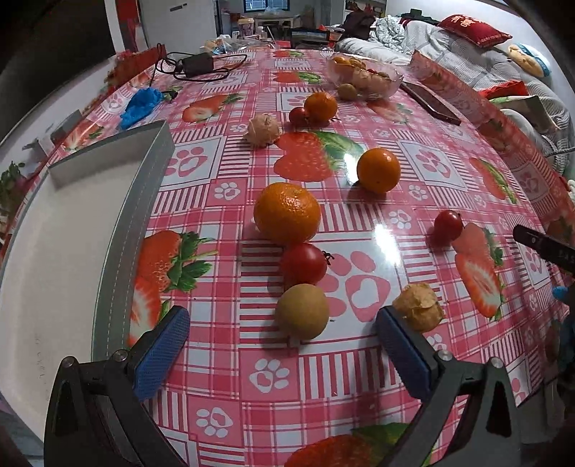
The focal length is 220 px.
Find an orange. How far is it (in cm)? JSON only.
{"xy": [286, 211], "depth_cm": 11.0}
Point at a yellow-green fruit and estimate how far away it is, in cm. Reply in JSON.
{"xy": [302, 310], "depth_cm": 9.4}
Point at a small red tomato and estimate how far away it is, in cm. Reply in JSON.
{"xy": [448, 224], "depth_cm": 12.2}
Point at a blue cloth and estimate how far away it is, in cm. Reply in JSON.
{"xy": [142, 102], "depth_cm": 25.4}
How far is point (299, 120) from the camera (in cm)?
19.4
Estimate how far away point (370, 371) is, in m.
0.095
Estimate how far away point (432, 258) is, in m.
0.128
